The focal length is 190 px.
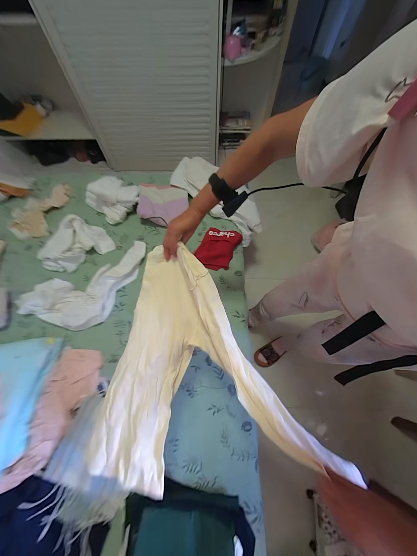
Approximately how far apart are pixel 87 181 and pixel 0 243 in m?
0.541

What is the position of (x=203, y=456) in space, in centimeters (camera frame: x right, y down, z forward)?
(-1.8, 58.3, 63.2)

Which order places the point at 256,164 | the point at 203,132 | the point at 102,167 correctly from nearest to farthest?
the point at 256,164
the point at 203,132
the point at 102,167

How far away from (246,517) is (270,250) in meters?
1.339

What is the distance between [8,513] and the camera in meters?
0.545

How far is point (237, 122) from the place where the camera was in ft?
6.283

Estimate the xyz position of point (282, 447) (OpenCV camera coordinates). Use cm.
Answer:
(14.6, 33.5, 38.4)

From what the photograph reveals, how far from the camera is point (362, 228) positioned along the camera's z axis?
0.805ft

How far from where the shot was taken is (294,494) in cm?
108.4

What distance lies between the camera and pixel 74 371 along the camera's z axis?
73.1 cm

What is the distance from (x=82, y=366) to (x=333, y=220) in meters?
1.733

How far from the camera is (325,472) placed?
340 mm

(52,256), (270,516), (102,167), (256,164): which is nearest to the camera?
(256,164)

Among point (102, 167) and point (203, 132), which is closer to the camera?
point (203, 132)

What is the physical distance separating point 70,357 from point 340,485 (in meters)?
0.878

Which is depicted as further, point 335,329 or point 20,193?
point 20,193

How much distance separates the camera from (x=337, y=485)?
1.061 ft

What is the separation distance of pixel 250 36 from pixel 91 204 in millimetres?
1720

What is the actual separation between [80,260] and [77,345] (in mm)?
396

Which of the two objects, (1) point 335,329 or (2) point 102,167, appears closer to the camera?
(1) point 335,329

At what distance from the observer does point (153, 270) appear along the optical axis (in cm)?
54.8

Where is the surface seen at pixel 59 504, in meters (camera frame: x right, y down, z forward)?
(-0.447, 0.680, 0.583)

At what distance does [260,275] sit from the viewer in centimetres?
142.0
